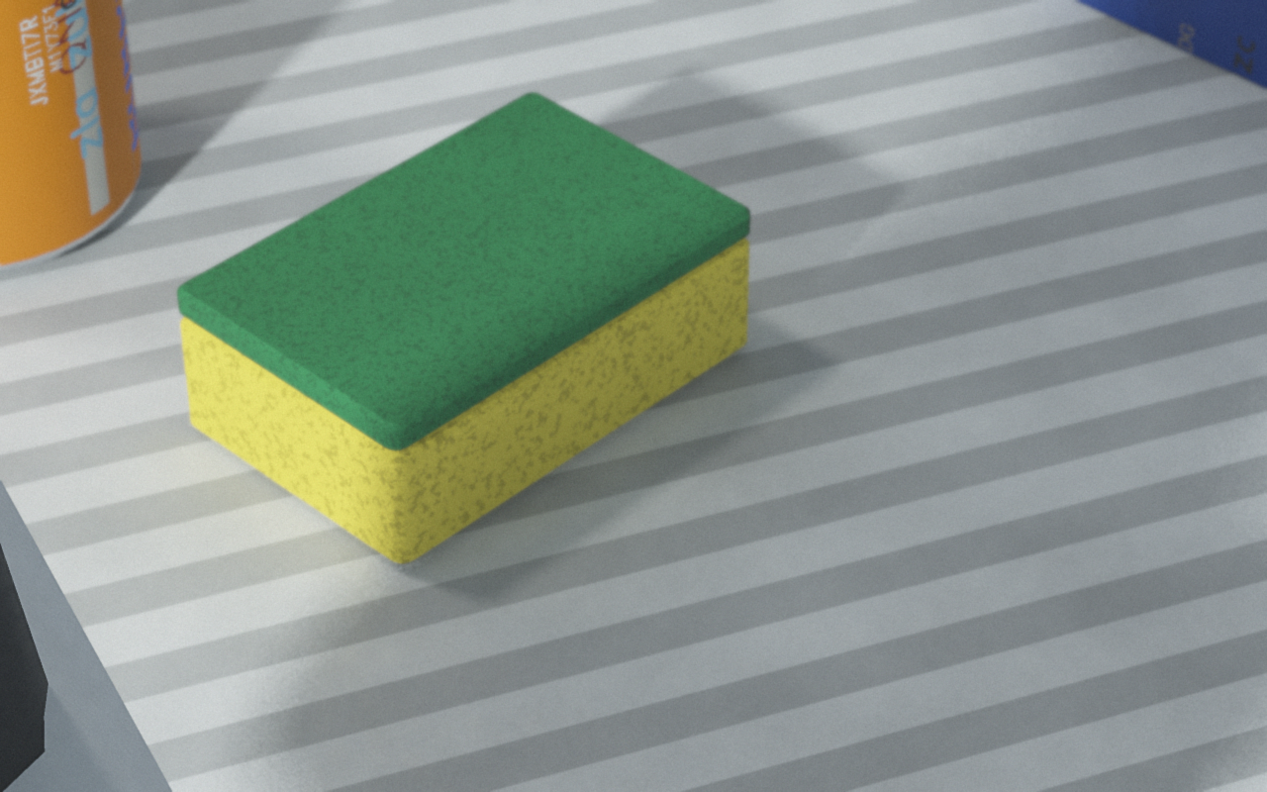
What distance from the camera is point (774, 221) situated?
2.090 ft

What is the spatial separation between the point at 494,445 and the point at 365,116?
0.130 metres

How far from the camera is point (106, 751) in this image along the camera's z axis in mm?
330

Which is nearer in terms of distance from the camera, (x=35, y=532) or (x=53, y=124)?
(x=35, y=532)

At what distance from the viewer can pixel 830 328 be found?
0.610 meters

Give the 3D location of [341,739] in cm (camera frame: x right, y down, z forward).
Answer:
(-4.7, 5.5, 52.5)

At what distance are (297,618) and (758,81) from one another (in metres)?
0.184

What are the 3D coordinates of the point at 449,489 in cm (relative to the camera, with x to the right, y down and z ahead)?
(-3.1, 1.6, 55.4)

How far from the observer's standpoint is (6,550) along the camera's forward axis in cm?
35.7

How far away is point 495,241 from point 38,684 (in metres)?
0.261

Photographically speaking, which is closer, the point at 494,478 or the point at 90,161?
the point at 494,478

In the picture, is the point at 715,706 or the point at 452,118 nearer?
the point at 715,706

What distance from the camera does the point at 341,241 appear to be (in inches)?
22.73

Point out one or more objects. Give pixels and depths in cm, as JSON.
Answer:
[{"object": "sponge", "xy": [464, 322], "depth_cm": 55.9}]

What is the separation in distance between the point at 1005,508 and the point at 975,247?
3.05 inches

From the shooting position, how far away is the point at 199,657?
53.9 centimetres

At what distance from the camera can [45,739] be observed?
0.321m

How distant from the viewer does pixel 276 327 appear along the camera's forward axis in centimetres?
55.8
